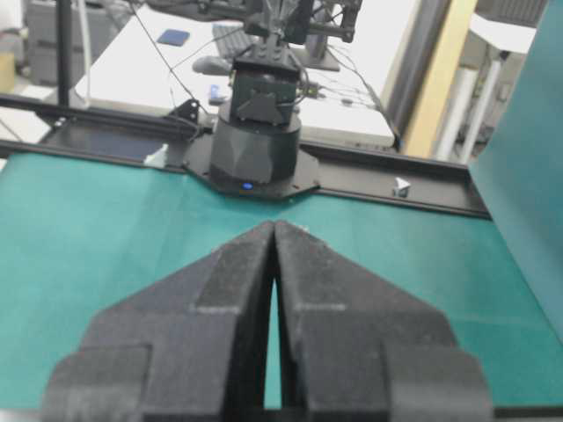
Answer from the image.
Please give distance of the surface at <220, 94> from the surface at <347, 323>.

The distance is about 106.0 centimeters.

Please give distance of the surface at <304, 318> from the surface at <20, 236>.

The distance is about 58.2 centimeters.

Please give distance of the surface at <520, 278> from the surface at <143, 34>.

The distance is about 102.1 centimeters.

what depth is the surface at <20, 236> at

I'd say 60.0 centimeters.

